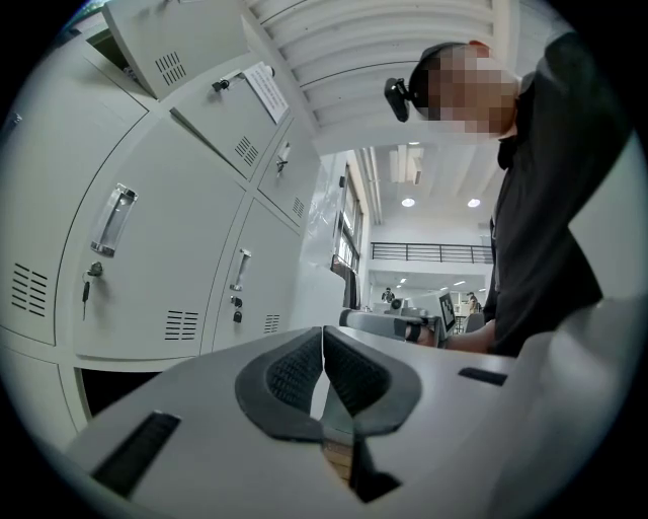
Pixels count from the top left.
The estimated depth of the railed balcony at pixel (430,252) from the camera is 5.13 m.
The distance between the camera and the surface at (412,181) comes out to 4.38 m.
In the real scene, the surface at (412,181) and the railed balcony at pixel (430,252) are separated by 2.72 m, point to point.
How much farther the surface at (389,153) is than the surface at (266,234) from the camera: 3.24 m.
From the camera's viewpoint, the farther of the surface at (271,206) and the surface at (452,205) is the surface at (452,205).
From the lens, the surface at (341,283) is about 1.00 m away.
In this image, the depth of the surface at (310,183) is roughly 0.68 m.
